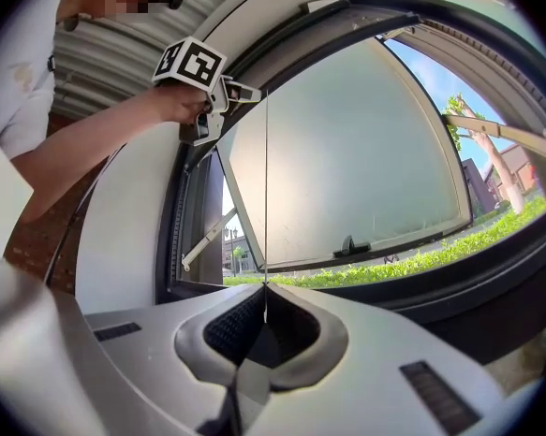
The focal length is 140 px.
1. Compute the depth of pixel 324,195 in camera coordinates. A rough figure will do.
Around 0.45 meters
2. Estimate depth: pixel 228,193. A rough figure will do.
Around 0.63 meters
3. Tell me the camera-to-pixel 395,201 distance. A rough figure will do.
Around 0.34 meters
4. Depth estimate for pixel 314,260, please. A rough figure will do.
Around 0.49 meters
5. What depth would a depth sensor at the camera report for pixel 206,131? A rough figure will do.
Around 0.21 meters
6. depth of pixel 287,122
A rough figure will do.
Around 0.47 meters
